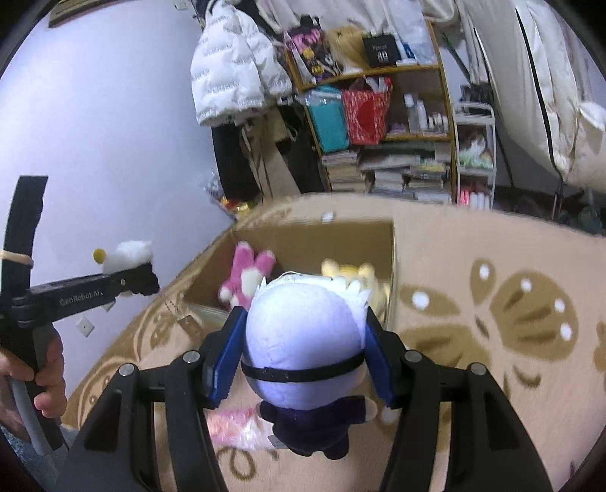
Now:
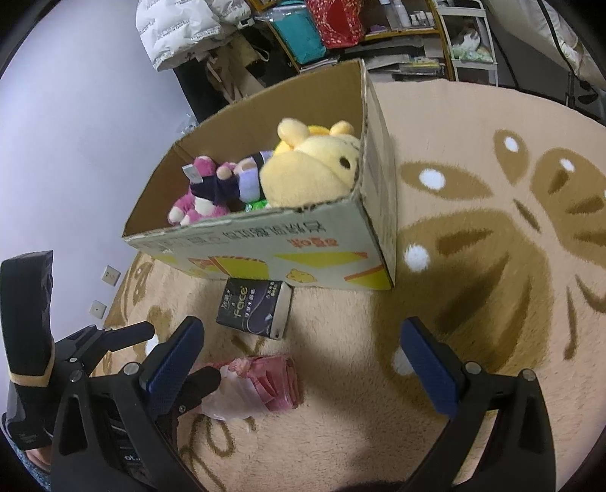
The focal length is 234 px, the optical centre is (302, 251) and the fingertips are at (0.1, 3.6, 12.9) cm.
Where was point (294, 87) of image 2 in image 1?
[340, 229]
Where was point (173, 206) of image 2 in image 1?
[223, 285]
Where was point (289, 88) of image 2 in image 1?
[336, 228]
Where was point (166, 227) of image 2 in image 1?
[221, 308]
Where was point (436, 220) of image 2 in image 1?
[419, 330]
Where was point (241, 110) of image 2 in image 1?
[293, 231]
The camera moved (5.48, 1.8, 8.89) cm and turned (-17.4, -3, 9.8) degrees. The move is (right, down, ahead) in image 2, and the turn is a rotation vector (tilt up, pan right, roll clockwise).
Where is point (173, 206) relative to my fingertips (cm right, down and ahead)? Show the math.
Same point in image 1: (223, 285)
Lens distortion: too large to triangulate
Depth ≈ 24.4 cm
Right of the camera ≈ -15.2 cm
Down from the camera ≈ -5.4 cm
From the fingertips = (right, down, depth) - fingertips = (-15.2, -5.4, 24.4) - (0.1, 3.6, 12.9) = (-15.3, -9.0, 11.5) cm
If I closed now, would that point be between the fingertips? no
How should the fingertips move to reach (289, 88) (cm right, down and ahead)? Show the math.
Same point in image 1: (336, 228)
Lens distortion: too large to triangulate
Depth ≈ 16.5 cm
Right of the camera ≈ -1.1 cm
Down from the camera ≈ -13.9 cm
From the fingertips = (right, down, depth) - fingertips = (-1.1, -13.9, 16.5) - (0.1, 3.6, 12.9) = (-1.2, -17.5, 3.6) cm
If I closed now, would that point be between the fingertips? no
